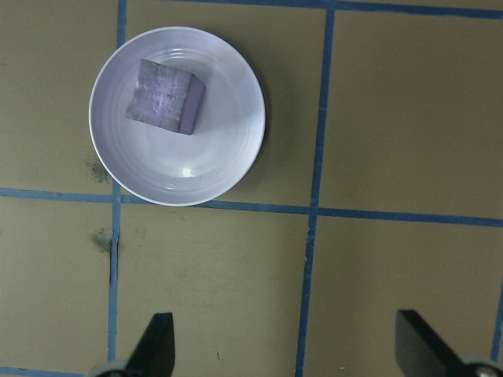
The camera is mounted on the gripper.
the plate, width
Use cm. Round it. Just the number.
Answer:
20
